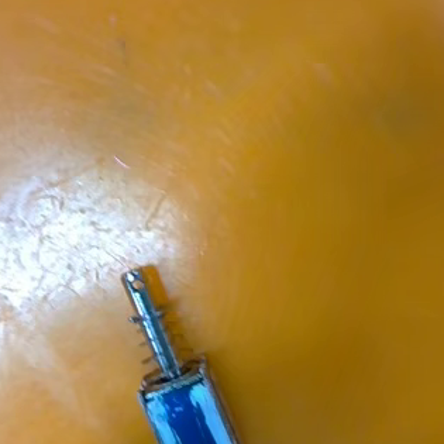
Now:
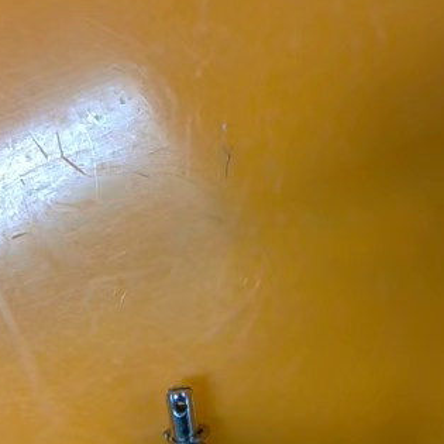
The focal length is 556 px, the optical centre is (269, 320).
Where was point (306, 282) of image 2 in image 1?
[223, 149]
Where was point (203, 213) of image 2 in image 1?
[111, 104]
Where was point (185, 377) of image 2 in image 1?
[135, 266]
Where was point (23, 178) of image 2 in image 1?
out of view
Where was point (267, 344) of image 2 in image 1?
[202, 216]
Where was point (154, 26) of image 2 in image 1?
out of view
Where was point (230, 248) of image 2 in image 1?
[144, 132]
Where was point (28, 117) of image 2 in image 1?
out of view
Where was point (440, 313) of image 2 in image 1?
[353, 151]
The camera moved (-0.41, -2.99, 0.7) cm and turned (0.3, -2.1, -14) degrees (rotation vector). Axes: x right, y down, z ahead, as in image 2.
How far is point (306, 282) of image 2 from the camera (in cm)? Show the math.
Match in image 1: (223, 149)
Lens distortion: small
Without the rotation = (223, 149) rotated by (-0.3, 2.1, 14) degrees = (286, 149)
Shift in y = 149 − 282 = -133 px
Pixels from centre = 149 − 320 = -171 px
Depth = (focal length × move down − pixels from centre × move ahead) / shift = (556 × (-2.99) − (-171) × 0.7) / (-133) = (-1662.44 − (-119.7)) / (-133) = -1542.74 / (-133) = 11.6 cm
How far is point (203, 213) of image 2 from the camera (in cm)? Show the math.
Match in image 1: (111, 104)
Lens distortion: small
Without the rotation = (111, 104) rotated by (-0.3, 2.1, 14) degrees = (189, 80)
Shift in y = 80 − 213 = -133 px
Pixels from centre = 80 − 320 = -240 px
Depth = (focal length × move down − pixels from centre × move ahead) / shift = (556 × (-2.99) − (-240) × 0.7) / (-133) = (-1662.44 − (-168)) / (-133) = -1494.44 / (-133) = 11.2 cm
